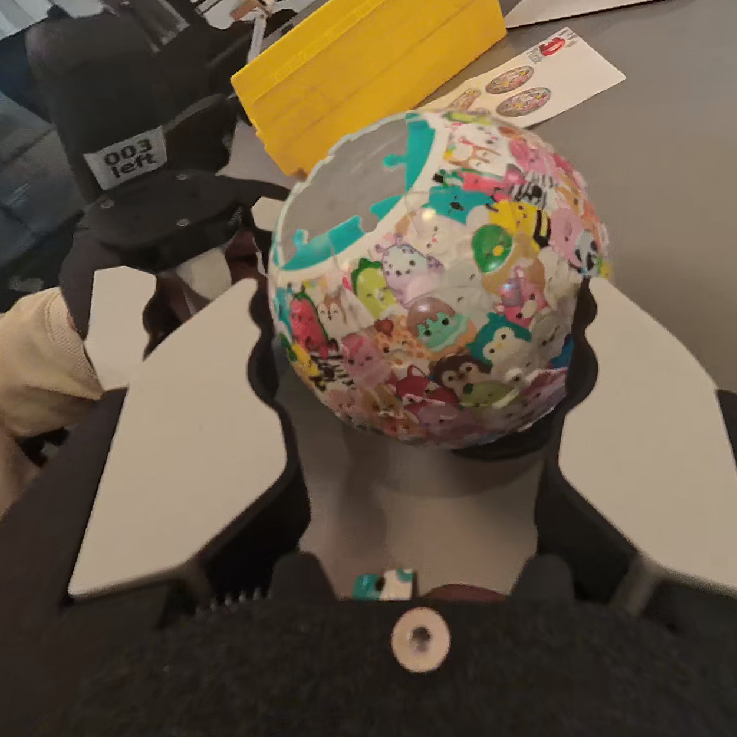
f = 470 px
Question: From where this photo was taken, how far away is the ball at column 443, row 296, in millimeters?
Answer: 124 millimeters

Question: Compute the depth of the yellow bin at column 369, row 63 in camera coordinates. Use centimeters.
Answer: 43.4 centimeters

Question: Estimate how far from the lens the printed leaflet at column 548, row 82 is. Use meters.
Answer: 0.359 meters

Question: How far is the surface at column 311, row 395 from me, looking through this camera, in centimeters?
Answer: 30.9 centimeters

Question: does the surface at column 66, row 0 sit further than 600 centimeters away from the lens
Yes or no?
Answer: no

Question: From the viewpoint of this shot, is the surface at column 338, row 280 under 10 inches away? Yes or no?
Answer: yes

